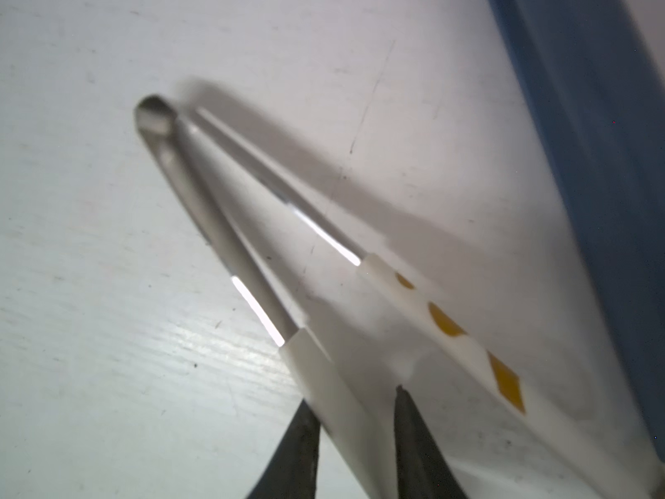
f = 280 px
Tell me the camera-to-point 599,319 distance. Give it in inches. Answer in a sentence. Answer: Point 599,319 lies at roughly 3.3 in from the camera.
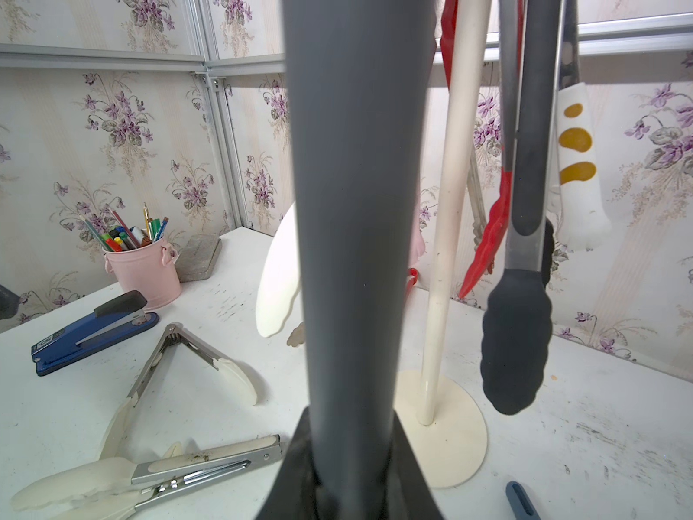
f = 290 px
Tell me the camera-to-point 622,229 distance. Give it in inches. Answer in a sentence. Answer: Point 622,229 lies at roughly 16.5 in from the camera.
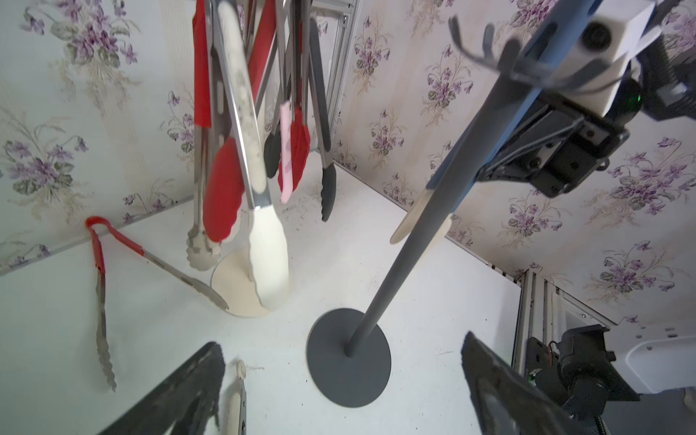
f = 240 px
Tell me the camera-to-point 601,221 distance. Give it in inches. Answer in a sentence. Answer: Point 601,221 lies at roughly 21.6 in from the camera.
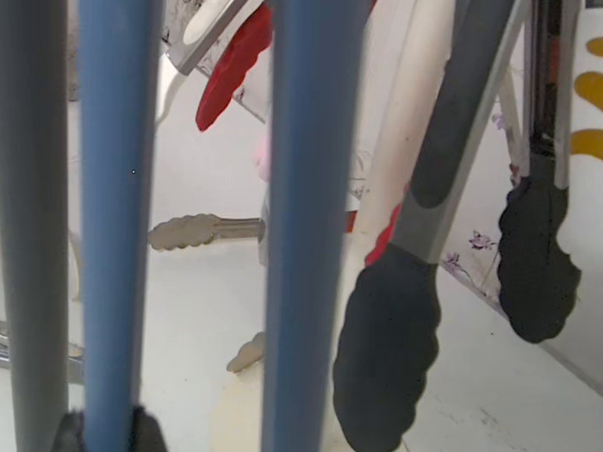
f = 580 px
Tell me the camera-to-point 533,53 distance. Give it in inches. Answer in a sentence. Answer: Point 533,53 lies at roughly 10.4 in from the camera.
